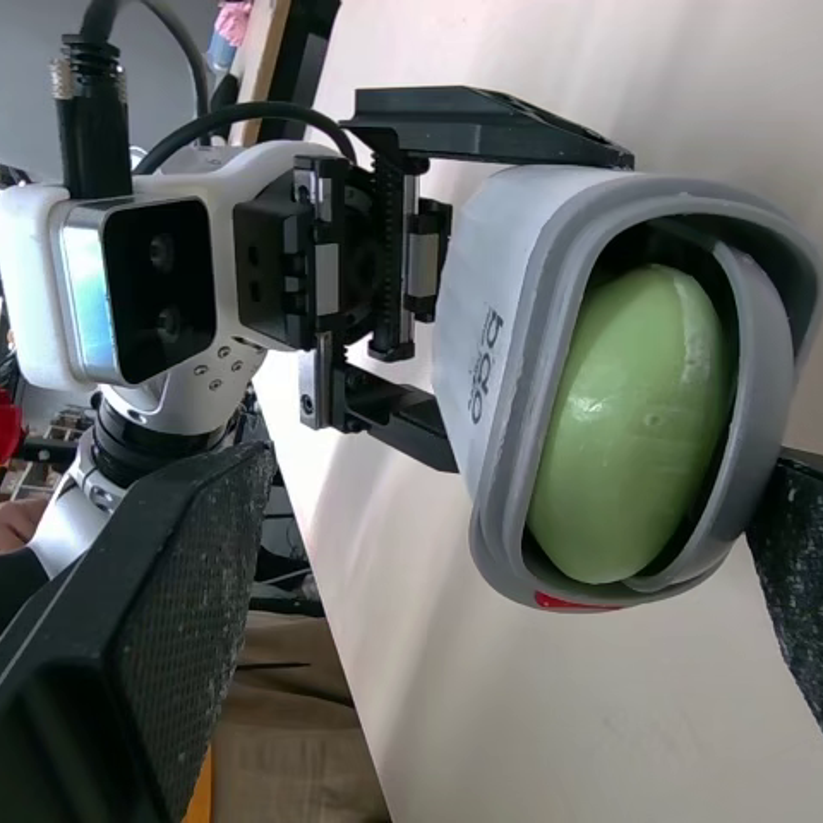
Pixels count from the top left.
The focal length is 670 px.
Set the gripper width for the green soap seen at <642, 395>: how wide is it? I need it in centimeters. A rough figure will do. 2 cm
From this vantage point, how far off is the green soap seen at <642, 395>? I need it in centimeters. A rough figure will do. 8 cm
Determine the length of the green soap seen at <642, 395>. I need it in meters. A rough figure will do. 0.04 m
